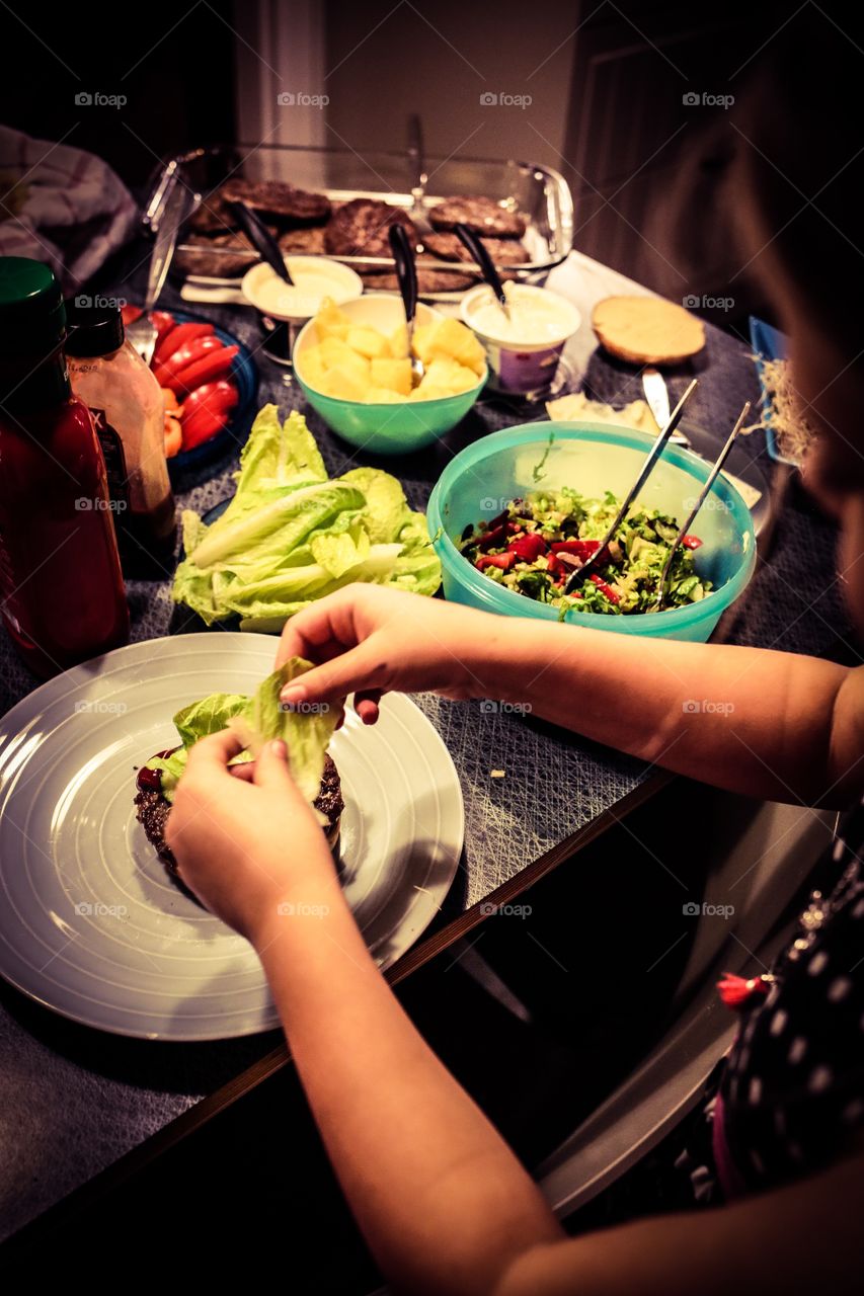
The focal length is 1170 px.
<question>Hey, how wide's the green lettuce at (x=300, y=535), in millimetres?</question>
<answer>148 millimetres or so.</answer>
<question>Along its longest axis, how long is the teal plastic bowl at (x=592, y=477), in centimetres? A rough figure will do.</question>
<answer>Maybe 21 centimetres.</answer>
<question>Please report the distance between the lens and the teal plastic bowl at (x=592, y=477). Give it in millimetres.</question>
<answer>Approximately 775 millimetres.</answer>
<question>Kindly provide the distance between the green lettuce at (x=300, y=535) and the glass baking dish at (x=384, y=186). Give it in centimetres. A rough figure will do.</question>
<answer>Just about 57 centimetres.</answer>
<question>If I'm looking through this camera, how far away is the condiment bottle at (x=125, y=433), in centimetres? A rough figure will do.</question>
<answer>69 centimetres.</answer>
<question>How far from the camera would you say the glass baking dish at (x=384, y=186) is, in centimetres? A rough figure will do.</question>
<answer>The depth is 115 centimetres.</answer>
